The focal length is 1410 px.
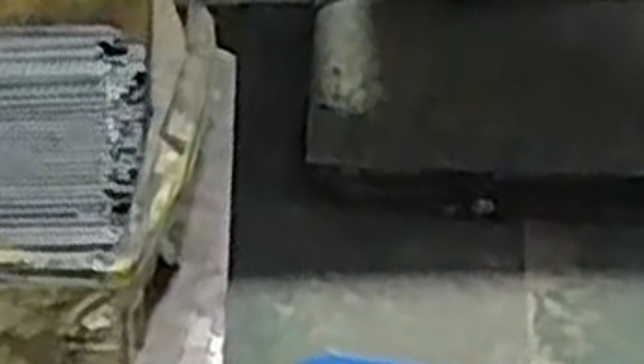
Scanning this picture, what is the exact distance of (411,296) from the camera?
59.71 inches

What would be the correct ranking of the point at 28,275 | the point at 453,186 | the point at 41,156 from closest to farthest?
the point at 28,275, the point at 41,156, the point at 453,186

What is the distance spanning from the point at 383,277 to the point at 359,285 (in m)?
0.028

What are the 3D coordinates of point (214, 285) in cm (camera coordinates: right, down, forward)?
(-4.4, 4.2, 57.0)

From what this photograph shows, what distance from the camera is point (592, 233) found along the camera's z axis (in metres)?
1.553

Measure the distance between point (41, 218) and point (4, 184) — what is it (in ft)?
0.071

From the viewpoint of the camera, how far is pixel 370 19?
1.746 meters

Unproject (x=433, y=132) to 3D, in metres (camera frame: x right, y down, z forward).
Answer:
(0.125, -0.056, 1.606)

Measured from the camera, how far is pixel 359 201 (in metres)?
1.573

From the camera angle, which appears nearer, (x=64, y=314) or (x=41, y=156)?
(x=64, y=314)

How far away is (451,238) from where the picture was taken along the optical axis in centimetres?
155.0

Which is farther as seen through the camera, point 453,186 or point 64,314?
point 453,186

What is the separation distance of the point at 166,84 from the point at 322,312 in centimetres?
97.5

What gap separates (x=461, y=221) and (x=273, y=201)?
20.9 cm

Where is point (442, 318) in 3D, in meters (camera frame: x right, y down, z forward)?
(0.124, 0.141, 1.490)

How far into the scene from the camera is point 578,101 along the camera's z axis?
1728mm

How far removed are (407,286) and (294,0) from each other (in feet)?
1.473

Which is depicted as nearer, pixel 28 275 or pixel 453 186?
pixel 28 275

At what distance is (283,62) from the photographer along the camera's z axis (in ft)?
6.085

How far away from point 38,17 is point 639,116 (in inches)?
48.15

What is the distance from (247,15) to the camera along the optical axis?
6.060 feet

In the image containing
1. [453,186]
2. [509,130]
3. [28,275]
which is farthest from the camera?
[509,130]

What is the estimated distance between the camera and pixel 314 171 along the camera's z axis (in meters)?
1.556
